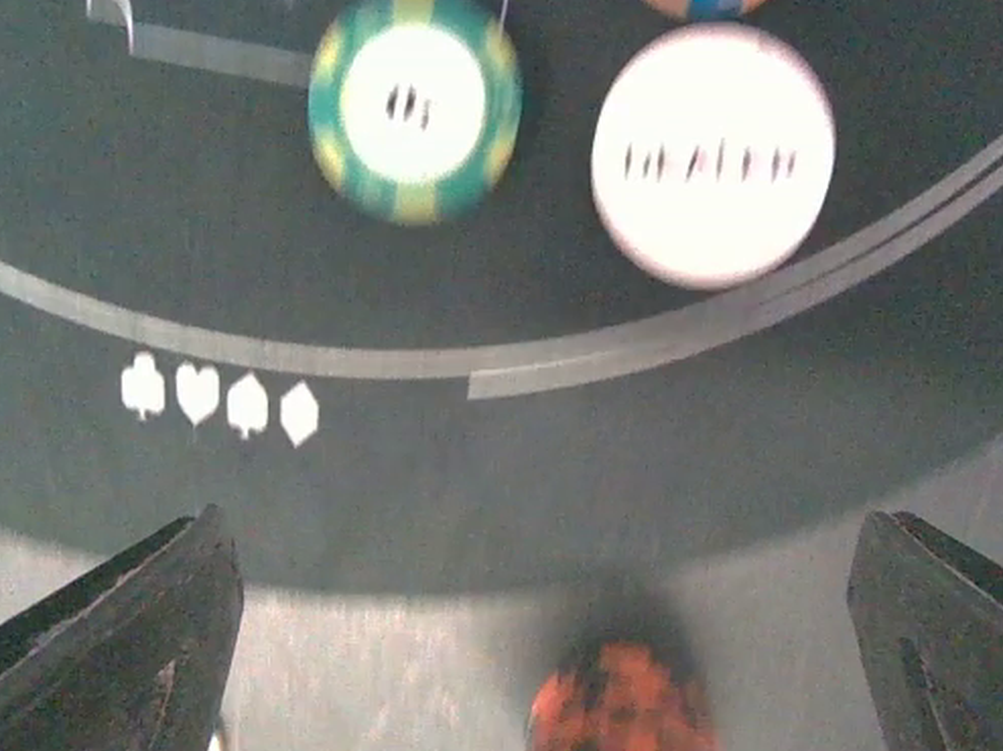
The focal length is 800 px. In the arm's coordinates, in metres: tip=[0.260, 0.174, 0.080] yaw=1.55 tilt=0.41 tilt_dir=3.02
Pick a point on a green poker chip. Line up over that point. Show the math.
Green poker chip: at (417, 84)
Spot straight below the gripper: (530, 427)
Error right in the picture ≈ -0.021 m
Error up in the picture ≈ 0.067 m
Picture right, in the arm's axes = (cos(yaw), sin(yaw)) = (cos(1.55), sin(1.55)) = (0.021, 1.000)
Picture up, in the arm's axes = (-sin(yaw), cos(yaw)) = (-1.000, 0.021)
Move = error right × picture right + error up × picture up = -0.021 × (0.021, 1.000) + 0.067 × (-1.000, 0.021) = (-0.067, -0.020) m
Target = tip + move = (0.260, 0.174) + (-0.067, -0.020) = (0.193, 0.154) m
Distance to move = √((-0.067)² + (-0.020)²) = 0.070 m
Lined up already (within 0.02 m)? 0.070 ≥ 0.02, so no
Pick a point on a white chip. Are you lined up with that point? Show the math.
White chip: at (715, 134)
Spot straight below the gripper: (530, 427)
Error right in the picture ≈ 0.037 m
Error up in the picture ≈ 0.059 m
Picture right, in the arm's axes = (cos(yaw), sin(yaw)) = (cos(1.55), sin(1.55)) = (0.021, 1.000)
Picture up, in the arm's axes = (-sin(yaw), cos(yaw)) = (-1.000, 0.021)
Move = error right × picture right + error up × picture up = 0.037 × (0.021, 1.000) + 0.059 × (-1.000, 0.021) = (-0.058, 0.038) m
Target = tip + move = (0.260, 0.174) + (-0.058, 0.038) = (0.202, 0.212) m
Distance to move = √((-0.058)² + 0.038²) = 0.069 m
Lined up (within 0.02 m)? 0.069 ≥ 0.02, so no
